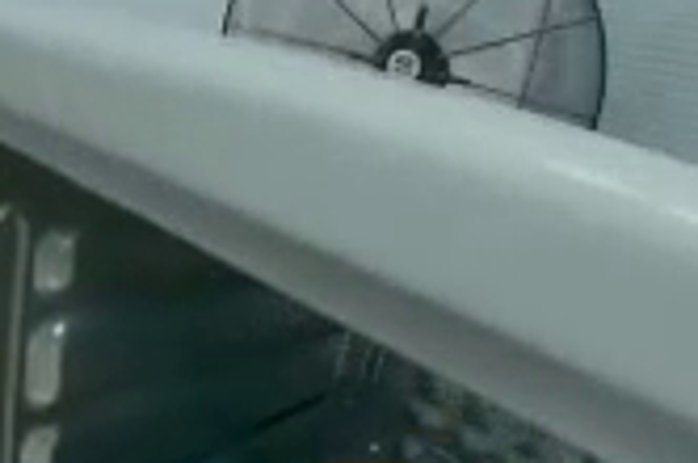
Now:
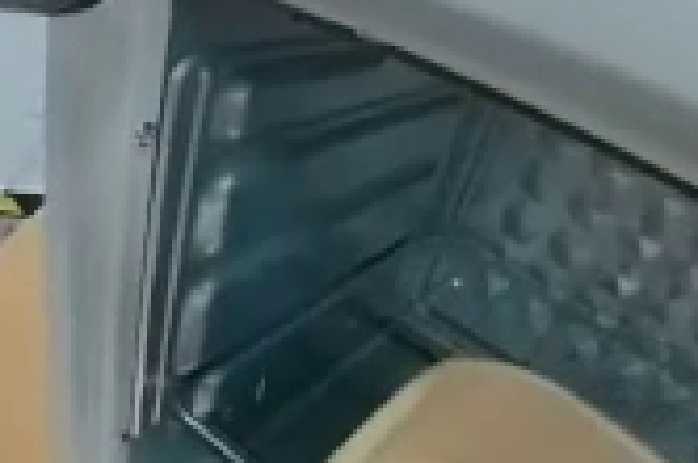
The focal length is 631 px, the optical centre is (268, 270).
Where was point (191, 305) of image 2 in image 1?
[30, 450]
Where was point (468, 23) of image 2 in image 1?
[121, 161]
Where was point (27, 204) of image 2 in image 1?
hidden
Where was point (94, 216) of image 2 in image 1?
out of view
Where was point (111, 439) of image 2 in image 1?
out of view
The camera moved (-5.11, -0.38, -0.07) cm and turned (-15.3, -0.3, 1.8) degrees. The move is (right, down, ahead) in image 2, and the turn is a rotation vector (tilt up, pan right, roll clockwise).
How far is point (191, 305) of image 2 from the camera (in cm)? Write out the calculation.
In image 1: (30, 450)
Lens distortion: too large to triangulate
Depth by eye ≈ 21.0 cm
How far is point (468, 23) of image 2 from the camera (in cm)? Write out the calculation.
In image 1: (121, 161)
Lens distortion: too large to triangulate
Depth by eye ≈ 8.6 cm
